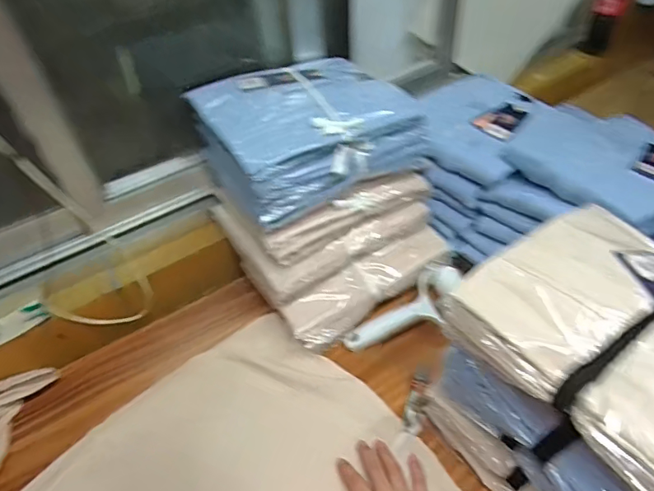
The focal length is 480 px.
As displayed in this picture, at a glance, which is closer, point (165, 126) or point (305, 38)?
point (305, 38)

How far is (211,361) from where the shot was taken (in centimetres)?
63.2

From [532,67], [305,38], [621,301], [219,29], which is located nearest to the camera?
[621,301]

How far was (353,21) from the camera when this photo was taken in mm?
770

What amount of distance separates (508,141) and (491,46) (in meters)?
0.372

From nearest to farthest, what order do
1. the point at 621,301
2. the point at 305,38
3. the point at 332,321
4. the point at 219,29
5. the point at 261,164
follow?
the point at 621,301 → the point at 261,164 → the point at 332,321 → the point at 305,38 → the point at 219,29

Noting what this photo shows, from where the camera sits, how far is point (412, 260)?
685mm

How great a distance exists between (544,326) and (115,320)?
568 mm

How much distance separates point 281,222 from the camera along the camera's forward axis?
23.44 inches

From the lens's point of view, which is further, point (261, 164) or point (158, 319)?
point (158, 319)

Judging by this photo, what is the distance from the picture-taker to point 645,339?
36.1 cm

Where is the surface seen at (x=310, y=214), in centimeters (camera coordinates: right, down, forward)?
(-2.1, -4.1, 62.8)

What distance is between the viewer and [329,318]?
0.646 metres

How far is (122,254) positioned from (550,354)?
0.565 metres

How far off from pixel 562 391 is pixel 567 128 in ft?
1.580

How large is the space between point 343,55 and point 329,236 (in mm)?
332

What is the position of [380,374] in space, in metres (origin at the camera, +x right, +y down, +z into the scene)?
(0.071, 0.173, 0.642)

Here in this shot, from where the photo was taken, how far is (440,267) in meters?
0.694

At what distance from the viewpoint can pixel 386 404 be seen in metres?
0.603

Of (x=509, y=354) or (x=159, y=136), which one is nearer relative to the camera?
(x=509, y=354)

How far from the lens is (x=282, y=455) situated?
1.849 feet

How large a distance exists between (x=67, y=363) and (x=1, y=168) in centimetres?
32.5

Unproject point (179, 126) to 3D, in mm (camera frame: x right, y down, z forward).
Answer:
(-268, -215, 864)
